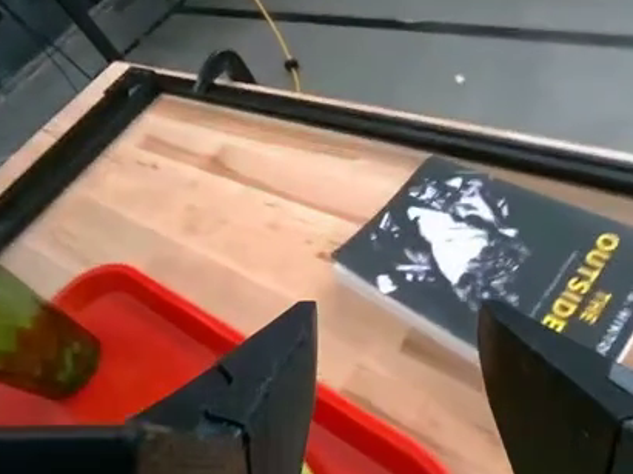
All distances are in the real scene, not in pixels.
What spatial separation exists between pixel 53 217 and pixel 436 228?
1.613 feet

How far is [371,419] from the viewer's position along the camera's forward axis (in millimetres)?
318

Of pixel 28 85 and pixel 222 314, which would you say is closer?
pixel 222 314

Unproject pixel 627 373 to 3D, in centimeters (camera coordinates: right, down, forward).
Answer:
(4.5, 2.0, 6.9)

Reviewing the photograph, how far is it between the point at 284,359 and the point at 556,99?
5.830 ft

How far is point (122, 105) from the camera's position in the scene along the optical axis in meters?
0.718

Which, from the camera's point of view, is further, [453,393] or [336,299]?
[336,299]

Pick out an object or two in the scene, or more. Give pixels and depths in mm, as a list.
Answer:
- book (509, 257): 353 mm

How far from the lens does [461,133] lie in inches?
17.71

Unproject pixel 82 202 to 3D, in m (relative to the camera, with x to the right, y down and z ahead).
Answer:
(-0.288, -0.043, 0.640)

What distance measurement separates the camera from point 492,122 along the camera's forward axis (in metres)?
1.630

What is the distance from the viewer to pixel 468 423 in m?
0.318

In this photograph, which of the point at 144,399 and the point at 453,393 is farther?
the point at 144,399

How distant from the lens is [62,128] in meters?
0.765

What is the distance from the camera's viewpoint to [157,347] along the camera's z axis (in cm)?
45.6

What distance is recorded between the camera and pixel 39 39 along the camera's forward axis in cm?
315.8

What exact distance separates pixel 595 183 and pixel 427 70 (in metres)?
1.675

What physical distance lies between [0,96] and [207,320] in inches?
136.25
